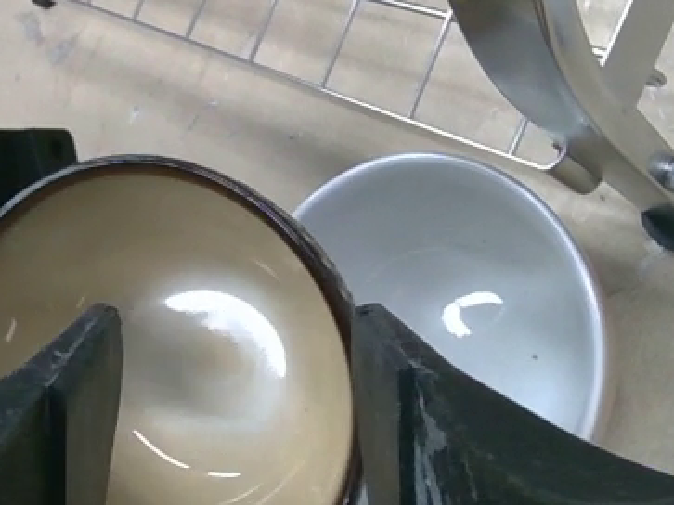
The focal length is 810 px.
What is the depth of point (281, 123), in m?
0.353
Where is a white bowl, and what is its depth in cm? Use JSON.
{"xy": [452, 249], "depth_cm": 26.7}
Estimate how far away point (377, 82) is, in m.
0.324
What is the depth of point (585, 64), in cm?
13.9
